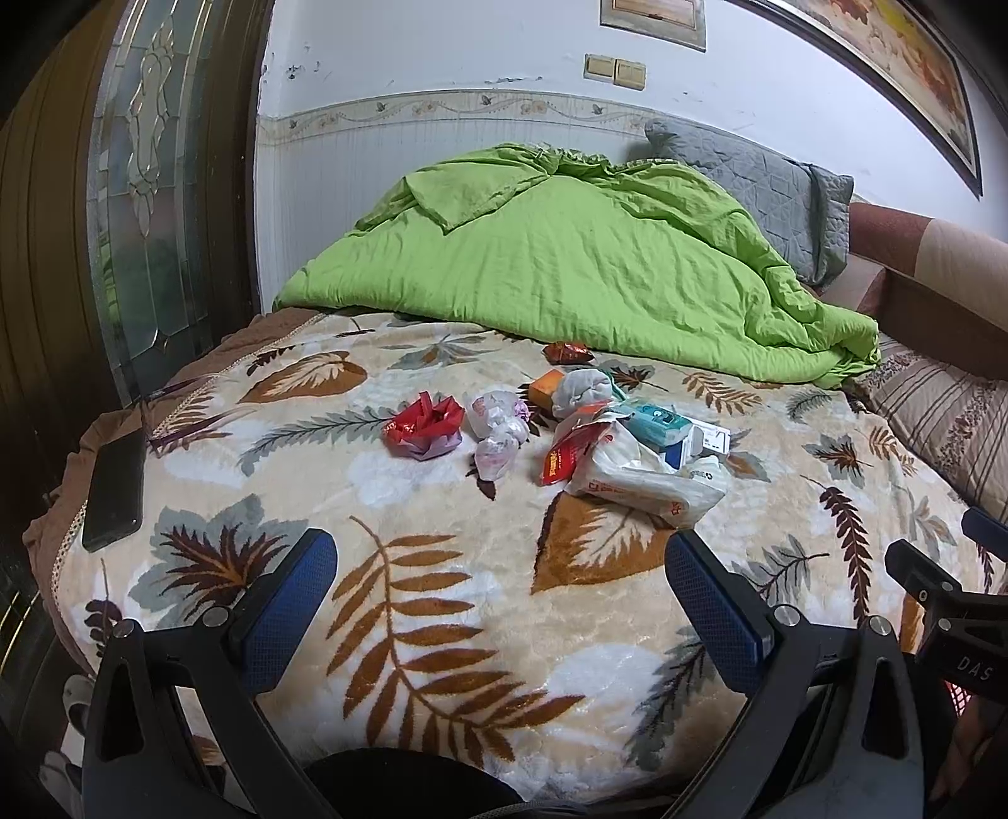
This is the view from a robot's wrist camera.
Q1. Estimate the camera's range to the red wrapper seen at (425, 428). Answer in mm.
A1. 310 millimeters

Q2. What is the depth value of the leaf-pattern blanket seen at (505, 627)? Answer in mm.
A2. 200 millimeters

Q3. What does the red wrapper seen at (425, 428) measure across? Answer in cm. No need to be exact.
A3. 6 centimeters

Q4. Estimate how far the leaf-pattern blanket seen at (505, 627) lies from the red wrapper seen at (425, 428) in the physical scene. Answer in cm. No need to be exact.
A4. 17 centimeters

